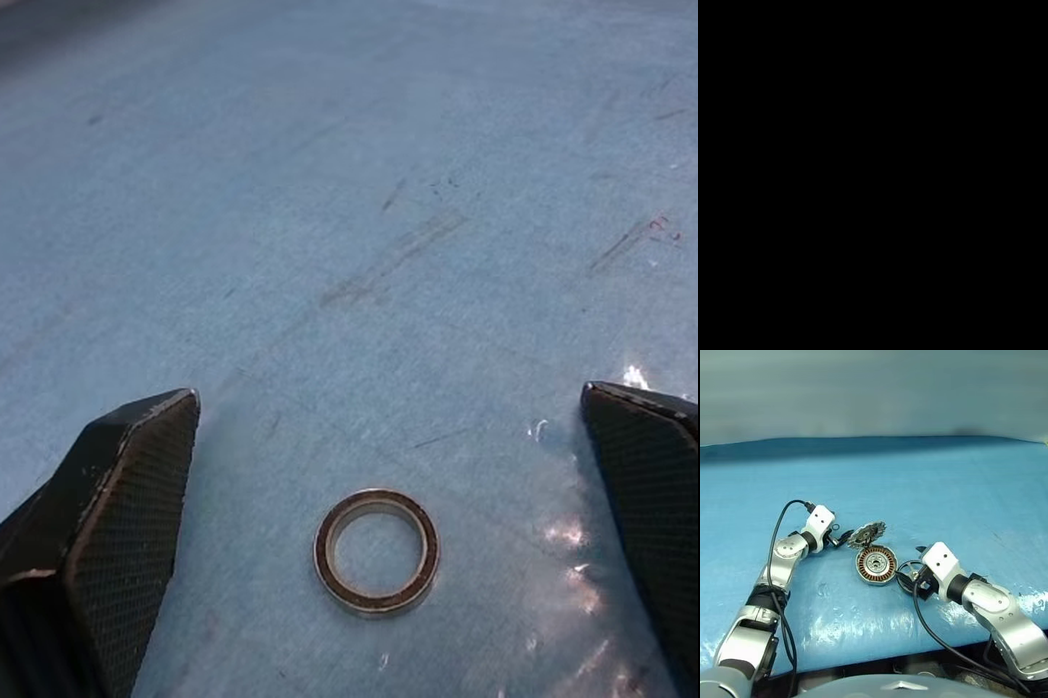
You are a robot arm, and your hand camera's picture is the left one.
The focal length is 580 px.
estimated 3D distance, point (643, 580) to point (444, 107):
157 millimeters
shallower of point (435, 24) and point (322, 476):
Point (322, 476)
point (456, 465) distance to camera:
106 millimeters
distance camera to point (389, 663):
87 millimeters
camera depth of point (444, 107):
190 millimeters
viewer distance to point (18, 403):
133 millimeters
